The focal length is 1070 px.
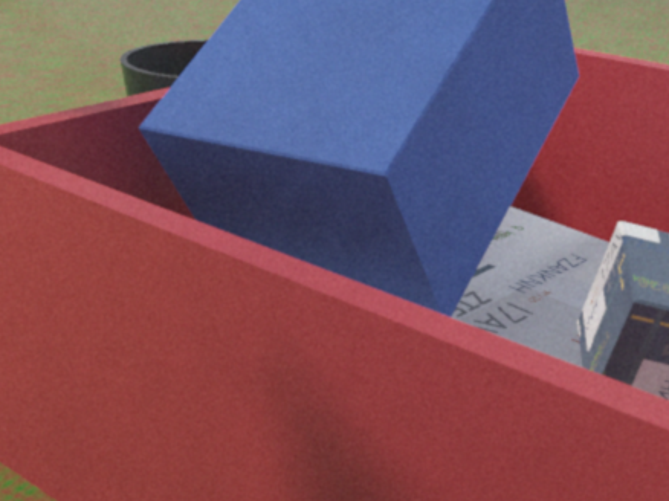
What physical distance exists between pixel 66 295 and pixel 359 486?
0.121 m

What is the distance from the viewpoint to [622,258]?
29.3cm

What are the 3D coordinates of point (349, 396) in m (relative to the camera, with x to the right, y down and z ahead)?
(0.004, 0.036, 0.261)

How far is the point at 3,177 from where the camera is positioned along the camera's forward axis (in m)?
0.341

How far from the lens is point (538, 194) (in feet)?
1.818

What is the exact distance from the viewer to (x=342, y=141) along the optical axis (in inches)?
12.84

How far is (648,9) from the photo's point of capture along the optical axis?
4.376ft

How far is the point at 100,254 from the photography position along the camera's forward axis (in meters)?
0.316

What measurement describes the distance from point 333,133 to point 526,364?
127 mm

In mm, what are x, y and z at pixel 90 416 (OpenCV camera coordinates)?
(-78, 53, 346)

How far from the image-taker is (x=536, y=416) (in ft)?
0.733

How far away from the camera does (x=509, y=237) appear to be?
1.443ft

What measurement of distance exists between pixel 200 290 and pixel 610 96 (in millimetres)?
291
